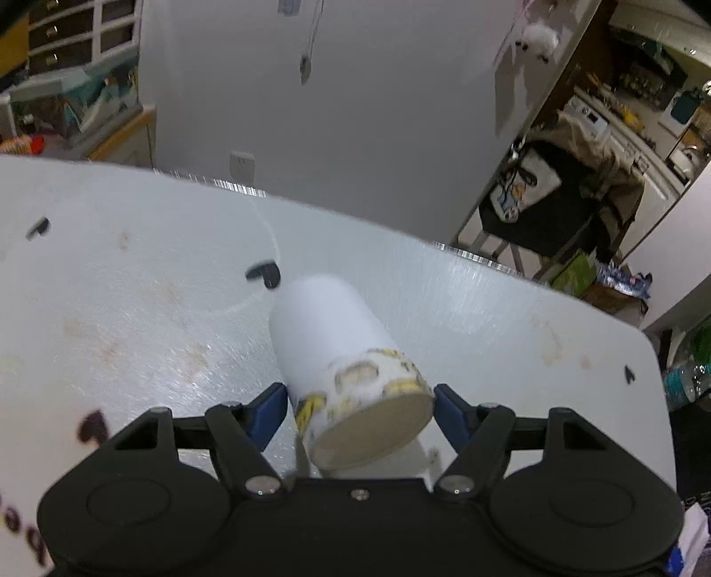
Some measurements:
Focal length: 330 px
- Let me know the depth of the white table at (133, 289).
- 208 mm
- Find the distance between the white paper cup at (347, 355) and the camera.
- 125 mm
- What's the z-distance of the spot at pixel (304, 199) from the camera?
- 1021 mm
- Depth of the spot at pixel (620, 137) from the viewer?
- 1402 mm
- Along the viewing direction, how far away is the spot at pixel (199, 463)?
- 153 mm
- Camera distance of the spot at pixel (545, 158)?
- 727 mm
